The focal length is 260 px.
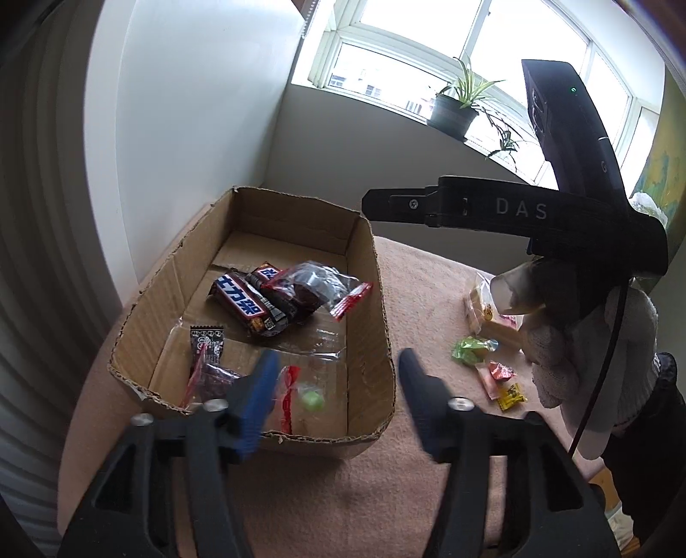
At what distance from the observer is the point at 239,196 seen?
0.294 m

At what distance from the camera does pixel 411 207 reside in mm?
132

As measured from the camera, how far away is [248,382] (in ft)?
0.293

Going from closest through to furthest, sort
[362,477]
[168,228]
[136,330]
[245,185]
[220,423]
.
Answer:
[220,423], [136,330], [362,477], [168,228], [245,185]

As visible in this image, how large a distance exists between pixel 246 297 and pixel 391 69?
5.034ft

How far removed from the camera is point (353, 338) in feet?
0.755

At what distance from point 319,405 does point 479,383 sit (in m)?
0.186

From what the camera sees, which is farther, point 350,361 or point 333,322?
point 333,322

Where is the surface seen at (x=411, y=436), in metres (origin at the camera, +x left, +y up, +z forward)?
(-0.061, -0.126, 0.189)

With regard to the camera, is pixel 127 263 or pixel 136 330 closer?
pixel 136 330

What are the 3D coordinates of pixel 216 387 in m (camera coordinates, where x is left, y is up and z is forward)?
(0.075, -0.063, 0.142)

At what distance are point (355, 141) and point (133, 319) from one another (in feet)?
2.409

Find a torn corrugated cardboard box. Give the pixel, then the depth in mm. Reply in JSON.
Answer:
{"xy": [368, 300], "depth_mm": 228}

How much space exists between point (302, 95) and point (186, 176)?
1.689 feet

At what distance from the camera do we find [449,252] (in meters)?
0.932

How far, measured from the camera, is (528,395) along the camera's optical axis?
0.255 m

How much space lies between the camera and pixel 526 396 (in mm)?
252

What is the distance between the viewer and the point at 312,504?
0.429ft
